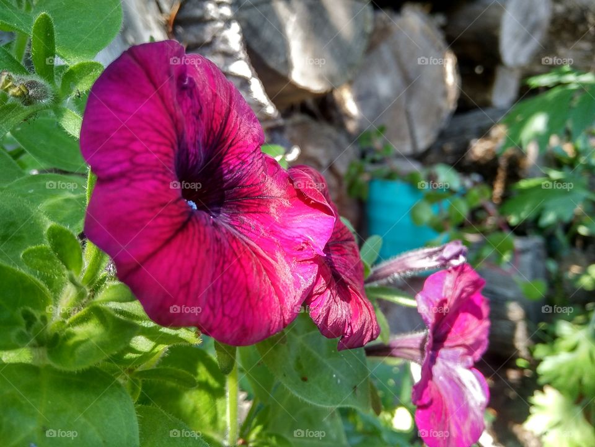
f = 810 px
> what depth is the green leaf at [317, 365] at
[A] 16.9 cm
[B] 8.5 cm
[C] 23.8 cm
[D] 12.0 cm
[C] 23.8 cm
